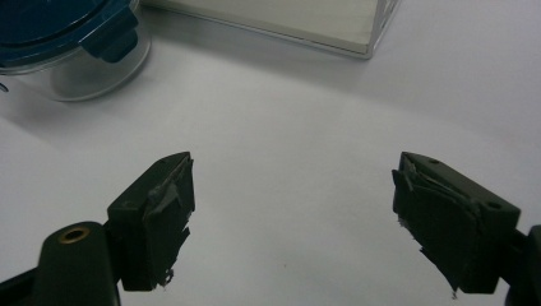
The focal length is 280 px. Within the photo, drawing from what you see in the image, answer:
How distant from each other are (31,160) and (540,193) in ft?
1.244

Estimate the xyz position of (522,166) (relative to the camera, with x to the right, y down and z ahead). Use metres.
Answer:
(0.164, 0.009, 0.179)

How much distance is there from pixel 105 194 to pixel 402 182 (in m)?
0.209

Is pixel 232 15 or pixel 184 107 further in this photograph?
pixel 232 15

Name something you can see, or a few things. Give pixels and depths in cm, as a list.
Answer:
- lid (58, 32): 20.8 cm

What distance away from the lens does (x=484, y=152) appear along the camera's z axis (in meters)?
0.187

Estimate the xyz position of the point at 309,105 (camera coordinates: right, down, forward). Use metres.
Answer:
(0.032, -0.039, 0.228)

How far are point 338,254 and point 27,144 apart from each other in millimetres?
281

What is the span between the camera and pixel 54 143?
245mm

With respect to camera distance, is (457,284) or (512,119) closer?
(457,284)

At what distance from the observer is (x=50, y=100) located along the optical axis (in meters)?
0.274

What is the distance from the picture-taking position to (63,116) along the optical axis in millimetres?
261

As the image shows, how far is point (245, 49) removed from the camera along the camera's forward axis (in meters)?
0.274

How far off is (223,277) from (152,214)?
120mm

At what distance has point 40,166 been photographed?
0.233m

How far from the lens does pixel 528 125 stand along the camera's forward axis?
0.193 m

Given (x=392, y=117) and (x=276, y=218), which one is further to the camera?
(x=392, y=117)

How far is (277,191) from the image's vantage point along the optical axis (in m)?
0.194
